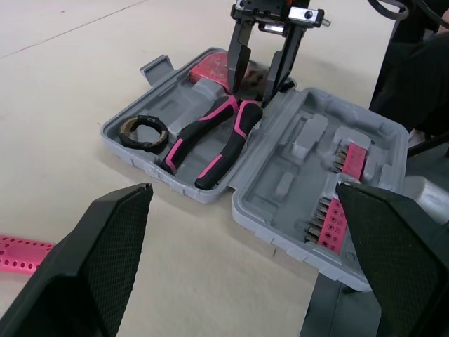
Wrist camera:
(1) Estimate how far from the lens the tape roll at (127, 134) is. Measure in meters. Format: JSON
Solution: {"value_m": 0.245}
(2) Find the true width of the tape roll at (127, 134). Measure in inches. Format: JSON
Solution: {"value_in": 1.7}
